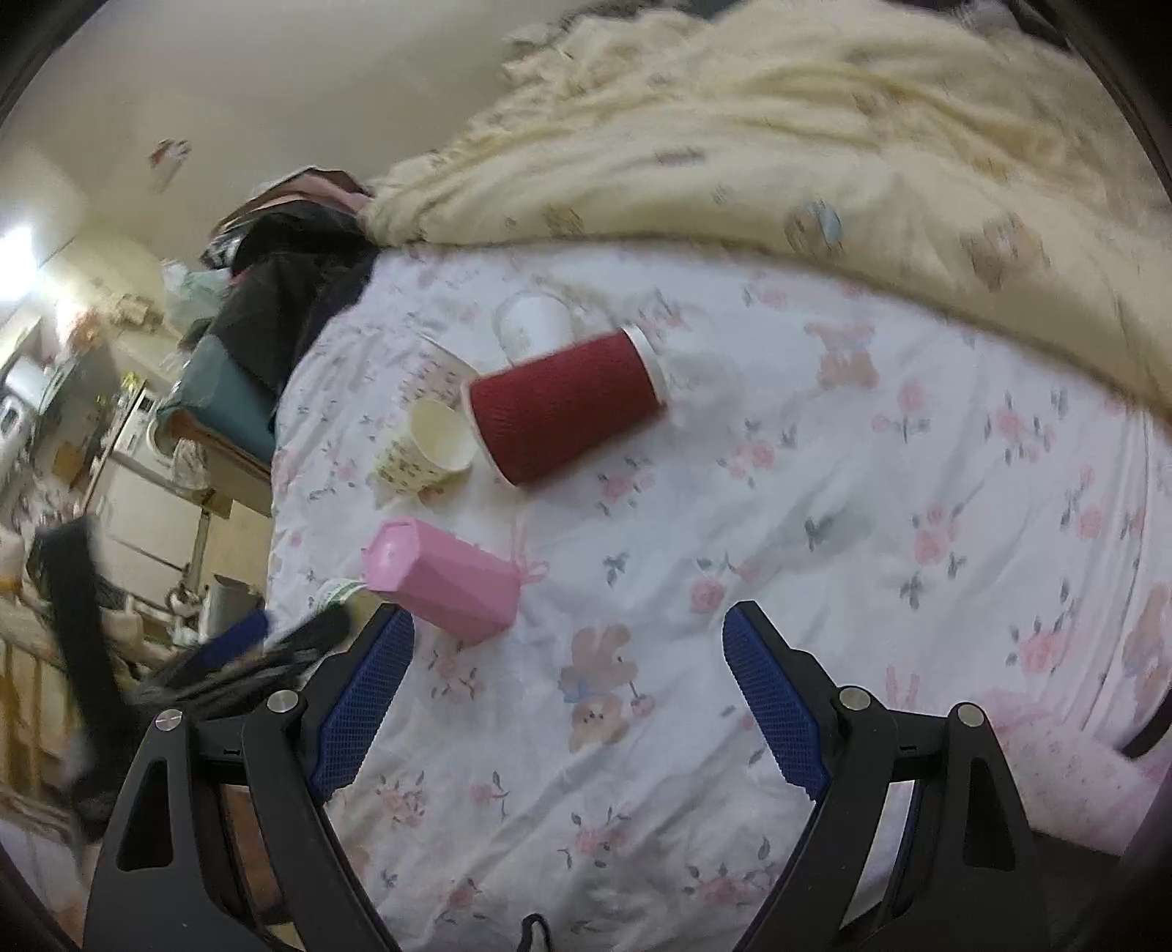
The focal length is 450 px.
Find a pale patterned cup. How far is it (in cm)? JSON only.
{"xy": [433, 444], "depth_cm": 35.1}
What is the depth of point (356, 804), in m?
0.262
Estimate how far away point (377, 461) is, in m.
0.372
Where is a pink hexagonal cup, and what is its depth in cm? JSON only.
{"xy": [445, 580], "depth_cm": 25.3}
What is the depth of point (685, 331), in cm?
32.4
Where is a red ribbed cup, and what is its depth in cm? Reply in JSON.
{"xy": [547, 411], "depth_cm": 28.6}
